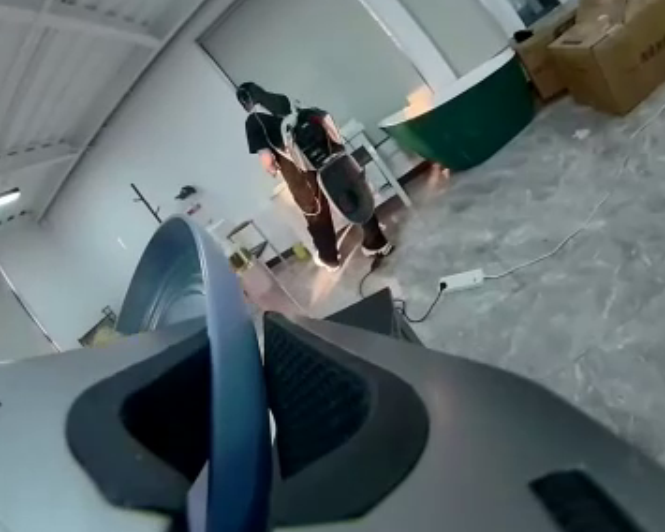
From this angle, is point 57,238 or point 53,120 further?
point 57,238

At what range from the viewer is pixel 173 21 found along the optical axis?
5.689ft

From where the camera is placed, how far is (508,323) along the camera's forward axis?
112.2 cm

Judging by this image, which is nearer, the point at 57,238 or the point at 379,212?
the point at 379,212

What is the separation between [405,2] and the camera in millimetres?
1943

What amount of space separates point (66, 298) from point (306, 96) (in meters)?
4.709

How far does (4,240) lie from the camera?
255.2 cm

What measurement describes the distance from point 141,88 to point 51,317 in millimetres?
3744

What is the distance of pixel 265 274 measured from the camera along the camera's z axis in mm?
406

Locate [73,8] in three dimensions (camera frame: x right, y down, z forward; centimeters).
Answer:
(-172.8, -168.1, 86.4)

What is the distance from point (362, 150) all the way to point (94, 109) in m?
3.073

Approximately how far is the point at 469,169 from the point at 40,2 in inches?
131.25

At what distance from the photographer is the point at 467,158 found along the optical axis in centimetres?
209.2

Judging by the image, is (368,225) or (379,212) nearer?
(368,225)

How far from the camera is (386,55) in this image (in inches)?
87.65

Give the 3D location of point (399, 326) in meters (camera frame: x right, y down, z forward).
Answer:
(0.097, 0.088, 0.431)

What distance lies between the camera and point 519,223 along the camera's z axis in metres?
1.433

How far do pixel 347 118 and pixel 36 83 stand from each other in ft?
9.728

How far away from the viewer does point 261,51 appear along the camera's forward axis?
219.0 centimetres

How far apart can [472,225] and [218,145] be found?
7.994ft

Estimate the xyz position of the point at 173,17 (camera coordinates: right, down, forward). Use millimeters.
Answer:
(-1441, -2321, 1711)
